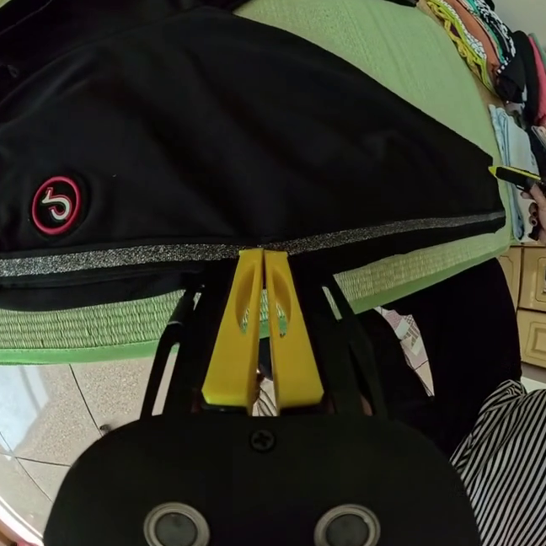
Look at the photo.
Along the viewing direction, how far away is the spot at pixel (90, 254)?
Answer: The spot at pixel (90, 254) sits about 17.0 centimeters away.
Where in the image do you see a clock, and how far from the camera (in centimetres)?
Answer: I can't see the clock here.
